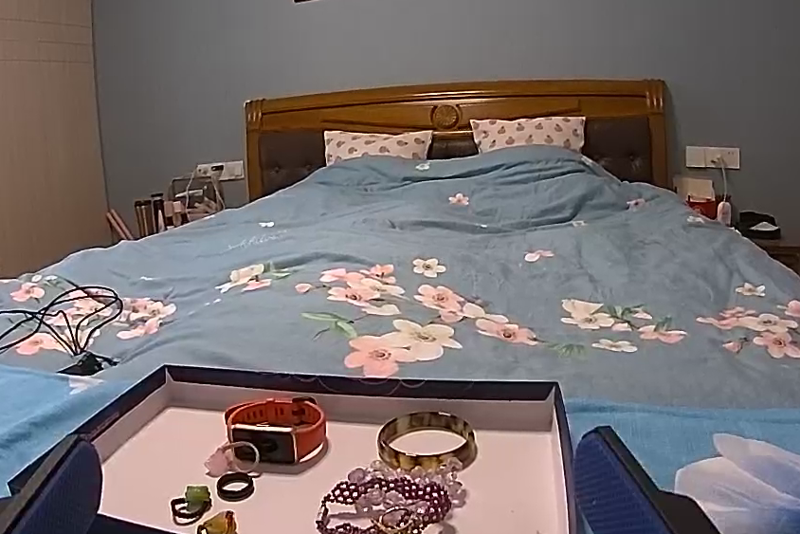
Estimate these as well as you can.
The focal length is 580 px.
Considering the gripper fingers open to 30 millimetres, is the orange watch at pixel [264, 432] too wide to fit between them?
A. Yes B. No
A
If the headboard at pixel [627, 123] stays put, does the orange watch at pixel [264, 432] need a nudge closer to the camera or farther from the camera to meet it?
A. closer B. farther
B
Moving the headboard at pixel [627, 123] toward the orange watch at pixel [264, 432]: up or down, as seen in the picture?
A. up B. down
B
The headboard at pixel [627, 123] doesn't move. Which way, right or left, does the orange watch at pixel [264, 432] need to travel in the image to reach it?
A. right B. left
A
